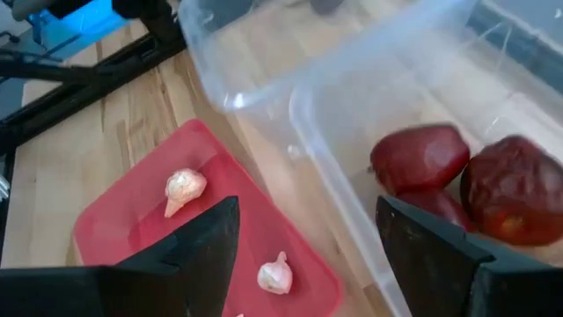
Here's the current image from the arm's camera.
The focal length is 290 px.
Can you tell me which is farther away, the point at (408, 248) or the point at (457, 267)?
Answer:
the point at (408, 248)
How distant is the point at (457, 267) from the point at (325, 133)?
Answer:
29.6 centimeters
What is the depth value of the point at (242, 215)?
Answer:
33.8 centimeters
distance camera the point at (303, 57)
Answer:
42.2 centimeters
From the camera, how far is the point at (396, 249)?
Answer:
9.1 centimeters
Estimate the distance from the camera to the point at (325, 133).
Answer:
35.5 centimeters
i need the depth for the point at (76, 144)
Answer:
48.6 centimeters
